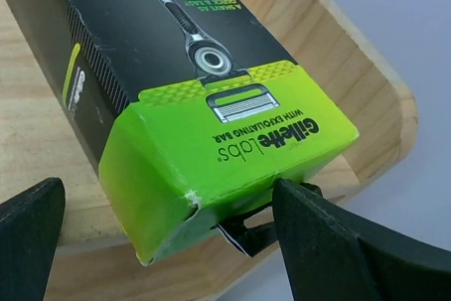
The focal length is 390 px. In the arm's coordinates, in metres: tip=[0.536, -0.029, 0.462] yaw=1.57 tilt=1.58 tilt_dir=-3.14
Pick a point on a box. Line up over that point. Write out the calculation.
Box: pixel (191, 110)
Spot straight below the gripper: (160, 178)
Error right in the image: about 0.005 m
Error up in the image: about 0.015 m
Image right, in the arm's axes = (cos(yaw), sin(yaw)) = (cos(1.57), sin(1.57)) = (0.001, 1.000)
Image up, in the arm's axes = (-sin(yaw), cos(yaw)) = (-1.000, 0.001)
Move = error right * image right + error up * image up = 0.005 * (0.001, 1.000) + 0.015 * (-1.000, 0.001) = (-0.015, 0.005) m
New position = tip + move = (0.536, -0.029) + (-0.015, 0.005) = (0.521, -0.024) m
Distance to move = sqrt((-0.015)^2 + 0.005^2) = 0.016 m
Already lined up (within 0.02 m)? 0.016 < 0.02, so yes
